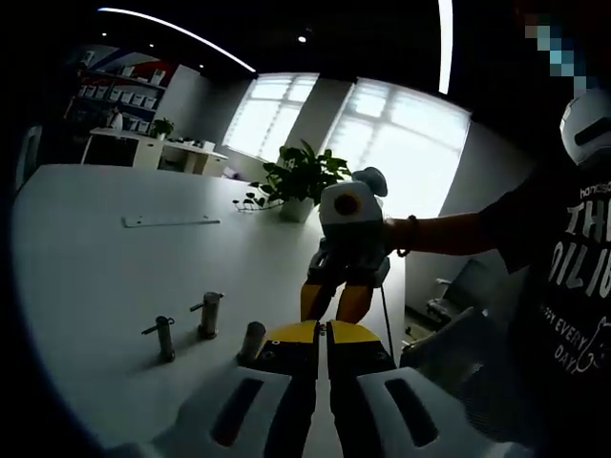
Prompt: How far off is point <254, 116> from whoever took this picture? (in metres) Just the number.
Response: 3.48

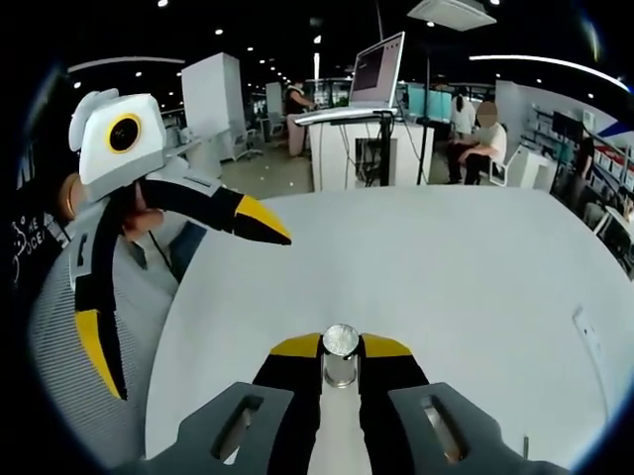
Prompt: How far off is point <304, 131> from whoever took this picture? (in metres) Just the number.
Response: 3.16

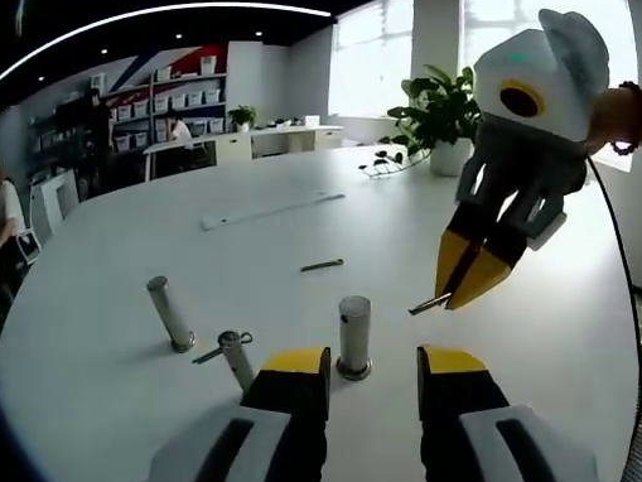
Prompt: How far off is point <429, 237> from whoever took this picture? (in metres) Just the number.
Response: 0.37

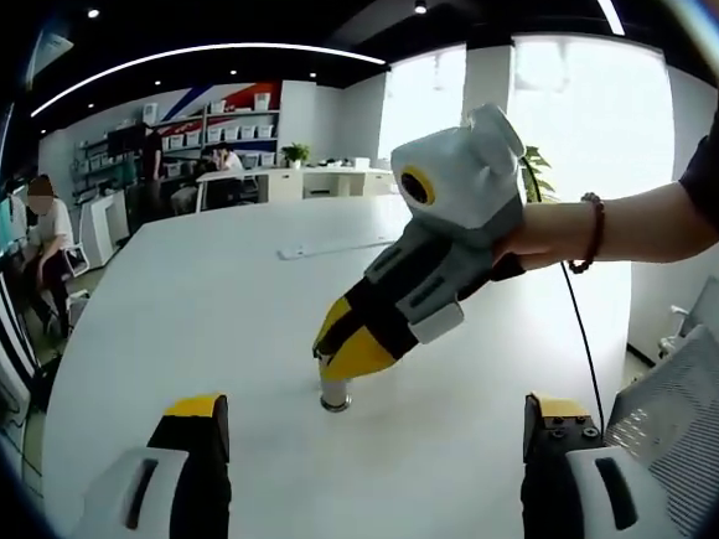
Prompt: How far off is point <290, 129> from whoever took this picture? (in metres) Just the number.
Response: 4.93

